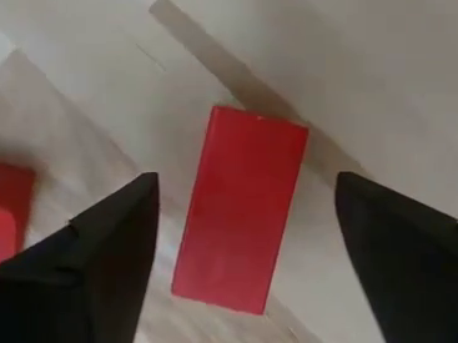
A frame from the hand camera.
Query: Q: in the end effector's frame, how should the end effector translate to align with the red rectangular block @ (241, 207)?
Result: 0.0 inches to the left and 0.5 inches down
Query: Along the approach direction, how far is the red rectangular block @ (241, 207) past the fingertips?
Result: 0.5 inches
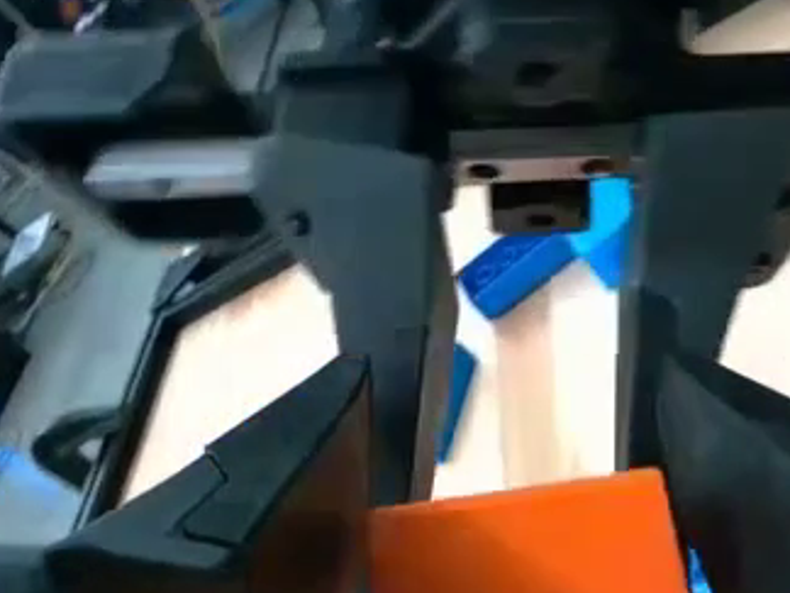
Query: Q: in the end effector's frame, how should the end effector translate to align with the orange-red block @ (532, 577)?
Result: 0.0 inches to the right and 0.4 inches down
